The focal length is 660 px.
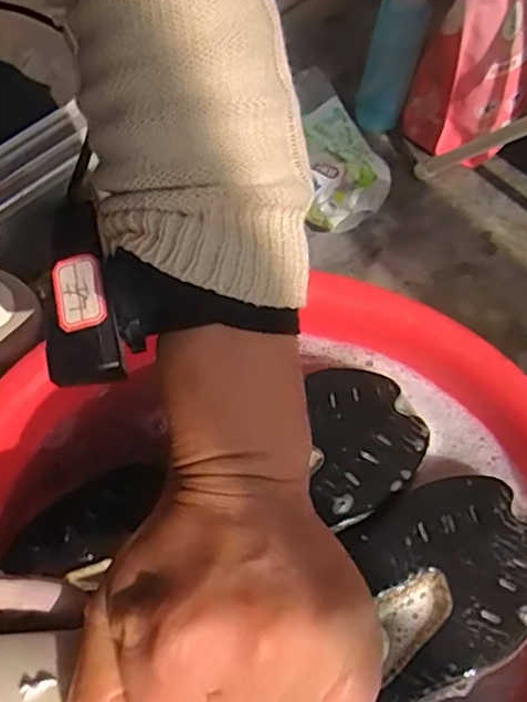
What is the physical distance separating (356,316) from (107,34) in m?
0.254

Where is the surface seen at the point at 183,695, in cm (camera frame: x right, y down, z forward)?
(-2.3, 10.0, 19.2)

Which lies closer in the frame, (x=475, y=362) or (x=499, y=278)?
(x=475, y=362)

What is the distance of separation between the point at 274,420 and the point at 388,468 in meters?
0.148

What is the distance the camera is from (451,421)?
40.9 centimetres

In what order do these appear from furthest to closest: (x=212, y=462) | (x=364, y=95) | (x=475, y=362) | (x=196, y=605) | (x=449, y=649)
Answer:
(x=364, y=95) > (x=475, y=362) > (x=449, y=649) > (x=212, y=462) > (x=196, y=605)

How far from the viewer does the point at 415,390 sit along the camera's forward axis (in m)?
0.419

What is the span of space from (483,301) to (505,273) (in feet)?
0.122

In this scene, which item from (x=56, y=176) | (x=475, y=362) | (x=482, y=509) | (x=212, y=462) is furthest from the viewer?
(x=56, y=176)

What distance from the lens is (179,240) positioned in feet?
0.699

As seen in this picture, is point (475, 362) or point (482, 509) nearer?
point (482, 509)

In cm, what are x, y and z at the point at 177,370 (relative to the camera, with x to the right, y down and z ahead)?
(-3.1, 0.7, 23.5)

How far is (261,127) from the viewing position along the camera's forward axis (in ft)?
0.714

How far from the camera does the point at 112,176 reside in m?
0.225

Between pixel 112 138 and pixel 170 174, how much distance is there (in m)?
0.027

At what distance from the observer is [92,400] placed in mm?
411

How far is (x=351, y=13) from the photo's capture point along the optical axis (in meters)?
0.708

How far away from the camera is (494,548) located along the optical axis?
34.5cm

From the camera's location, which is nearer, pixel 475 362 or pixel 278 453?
pixel 278 453

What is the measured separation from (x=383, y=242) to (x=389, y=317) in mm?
185

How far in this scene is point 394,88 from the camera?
1.871 ft

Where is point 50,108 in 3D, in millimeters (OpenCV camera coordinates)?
(-202, -229, 600)

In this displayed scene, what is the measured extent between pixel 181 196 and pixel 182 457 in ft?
0.307
